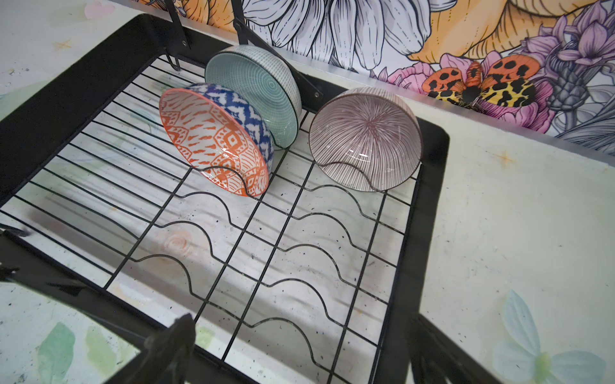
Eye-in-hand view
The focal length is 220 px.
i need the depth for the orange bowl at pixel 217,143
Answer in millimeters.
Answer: 255 millimeters
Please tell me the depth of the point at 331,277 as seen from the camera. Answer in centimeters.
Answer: 23.1 centimeters
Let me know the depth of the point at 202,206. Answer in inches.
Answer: 10.0 inches
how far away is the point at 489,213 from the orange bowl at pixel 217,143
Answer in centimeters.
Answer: 35.2 centimeters
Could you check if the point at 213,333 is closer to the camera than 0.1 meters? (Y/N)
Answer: N
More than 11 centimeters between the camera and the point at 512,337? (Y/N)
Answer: Y
